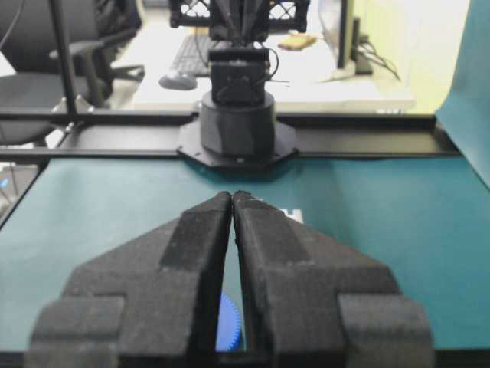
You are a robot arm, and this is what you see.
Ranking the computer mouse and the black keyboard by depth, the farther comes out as the black keyboard.
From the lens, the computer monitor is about 1.155 metres away.
